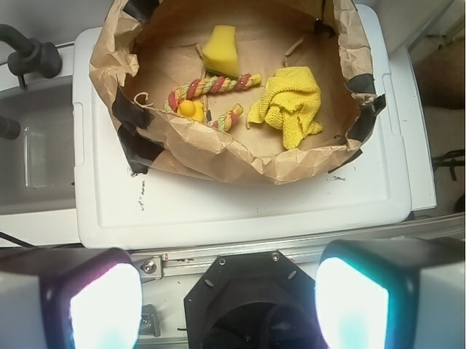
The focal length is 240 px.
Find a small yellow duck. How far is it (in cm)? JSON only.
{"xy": [190, 109], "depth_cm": 27.5}
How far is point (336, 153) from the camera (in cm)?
18.5
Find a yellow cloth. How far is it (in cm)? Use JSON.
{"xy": [289, 104], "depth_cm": 25.6}
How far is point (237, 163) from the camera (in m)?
0.185
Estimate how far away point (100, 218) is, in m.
0.283
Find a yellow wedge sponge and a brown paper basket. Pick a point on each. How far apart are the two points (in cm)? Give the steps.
Yellow wedge sponge: at (222, 51), depth ≈ 26.9 cm
Brown paper basket: at (219, 155), depth ≈ 18.5 cm
Gap across the image ≈ 12.7 cm
Depth gap = 26.9 − 18.5 = 8.4 cm
Straight-line distance = √(gap across the image² + depth gap²) = √(12.7² + 8.4²) = 15.2 cm
